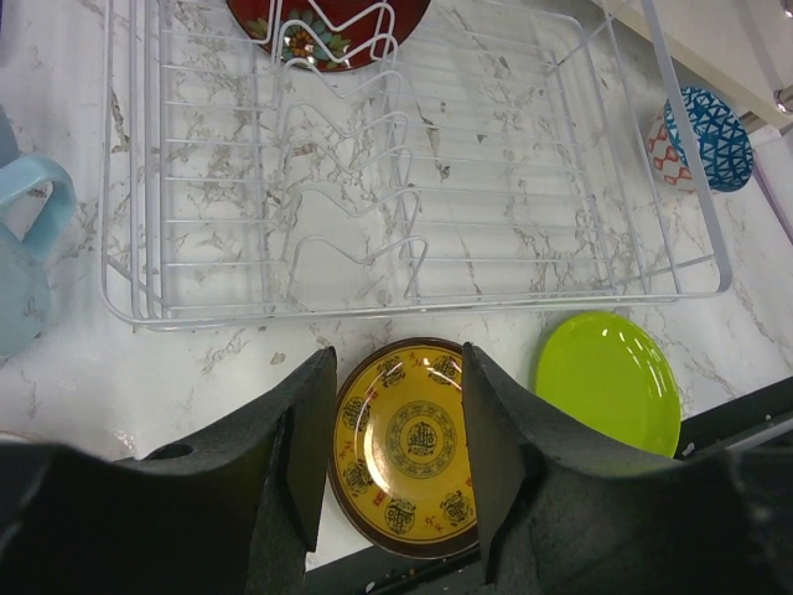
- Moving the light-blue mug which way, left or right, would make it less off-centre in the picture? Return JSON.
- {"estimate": "right"}
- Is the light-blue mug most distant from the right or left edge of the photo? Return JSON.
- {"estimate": "right"}
